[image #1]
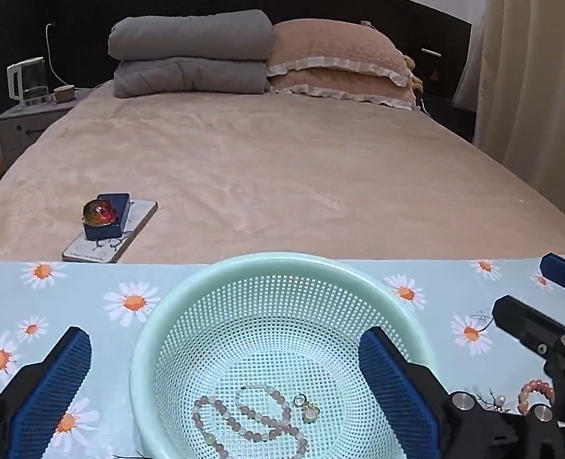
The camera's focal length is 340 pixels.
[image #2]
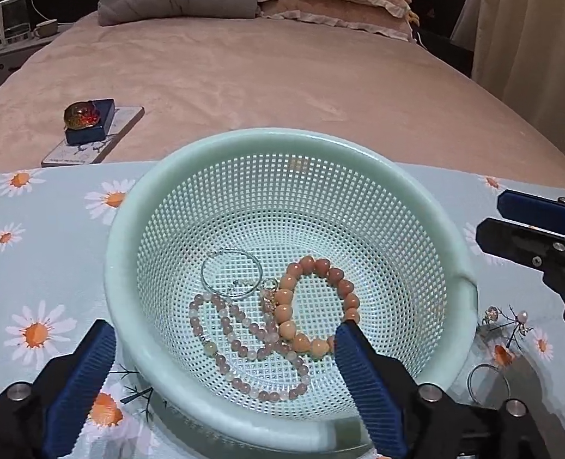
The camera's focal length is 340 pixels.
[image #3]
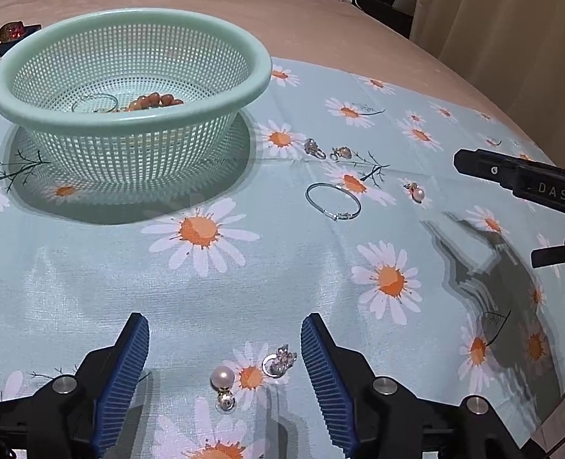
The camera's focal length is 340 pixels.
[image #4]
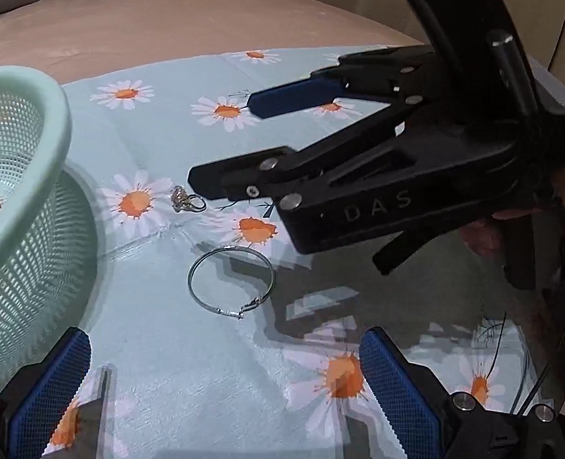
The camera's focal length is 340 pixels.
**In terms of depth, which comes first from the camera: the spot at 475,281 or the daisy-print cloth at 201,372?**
The daisy-print cloth at 201,372, it seems.

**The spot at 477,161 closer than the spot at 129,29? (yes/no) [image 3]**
Yes.

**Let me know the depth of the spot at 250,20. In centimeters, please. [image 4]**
It's 52.1 cm away.

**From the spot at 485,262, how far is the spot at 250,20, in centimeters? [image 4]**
I'd say 53.8 cm.

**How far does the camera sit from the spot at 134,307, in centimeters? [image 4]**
14.8 cm from the camera.

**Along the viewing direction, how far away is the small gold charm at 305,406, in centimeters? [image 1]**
The camera is 24.8 cm from the small gold charm at 305,406.

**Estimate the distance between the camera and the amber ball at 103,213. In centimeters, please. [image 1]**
Depth: 38.3 cm.

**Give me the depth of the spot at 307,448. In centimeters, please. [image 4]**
Roughly 12.4 cm from the viewpoint.

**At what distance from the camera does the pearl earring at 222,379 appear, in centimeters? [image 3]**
Maybe 15.4 cm.

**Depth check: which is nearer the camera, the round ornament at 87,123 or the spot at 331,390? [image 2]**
the spot at 331,390

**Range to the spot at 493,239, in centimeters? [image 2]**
Depth: 15.2 cm.

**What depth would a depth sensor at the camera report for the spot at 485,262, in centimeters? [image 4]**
Approximately 22.4 cm.

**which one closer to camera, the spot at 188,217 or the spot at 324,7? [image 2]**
That's the spot at 188,217.

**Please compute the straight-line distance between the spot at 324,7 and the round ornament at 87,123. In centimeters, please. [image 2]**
Best guess: 122.2 cm.

